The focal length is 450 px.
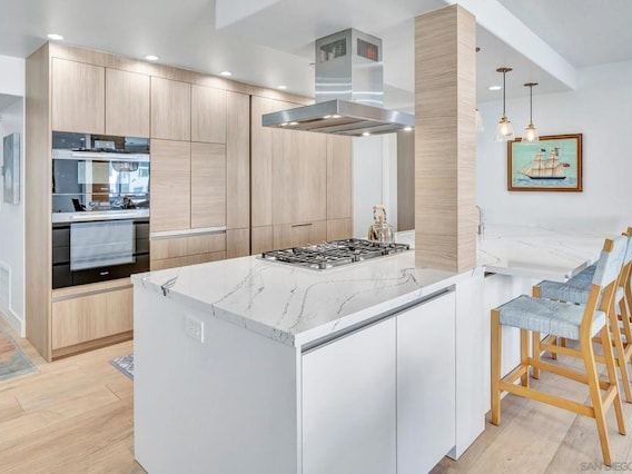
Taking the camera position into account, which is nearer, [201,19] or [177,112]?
[201,19]

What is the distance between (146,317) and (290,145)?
10.7ft

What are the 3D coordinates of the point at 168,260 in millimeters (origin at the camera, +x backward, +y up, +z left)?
(-3927, -212, 1308)

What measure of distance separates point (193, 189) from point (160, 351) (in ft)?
7.86

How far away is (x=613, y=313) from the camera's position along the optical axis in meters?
2.77

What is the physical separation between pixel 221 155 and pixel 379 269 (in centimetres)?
253

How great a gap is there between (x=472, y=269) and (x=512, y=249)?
866 millimetres

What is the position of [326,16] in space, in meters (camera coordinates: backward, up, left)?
(-2.32, 1.15, -0.05)

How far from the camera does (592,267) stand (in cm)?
336

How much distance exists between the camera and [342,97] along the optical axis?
8.58 feet

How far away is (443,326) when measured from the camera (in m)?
2.01

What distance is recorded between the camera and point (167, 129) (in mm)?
3835

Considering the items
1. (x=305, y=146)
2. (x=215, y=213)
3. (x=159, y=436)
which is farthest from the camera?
(x=305, y=146)

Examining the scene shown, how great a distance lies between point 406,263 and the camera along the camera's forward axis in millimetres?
2433

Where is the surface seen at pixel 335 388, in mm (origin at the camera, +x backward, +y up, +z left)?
(-1435, -489, -62)

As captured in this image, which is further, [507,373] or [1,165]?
[1,165]

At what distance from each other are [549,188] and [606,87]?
3.30 feet

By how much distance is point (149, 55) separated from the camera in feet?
11.5

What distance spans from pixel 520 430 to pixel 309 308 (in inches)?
65.5

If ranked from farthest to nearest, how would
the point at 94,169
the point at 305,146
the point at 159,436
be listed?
1. the point at 305,146
2. the point at 94,169
3. the point at 159,436

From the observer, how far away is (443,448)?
2050 millimetres

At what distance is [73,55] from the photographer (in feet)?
10.9
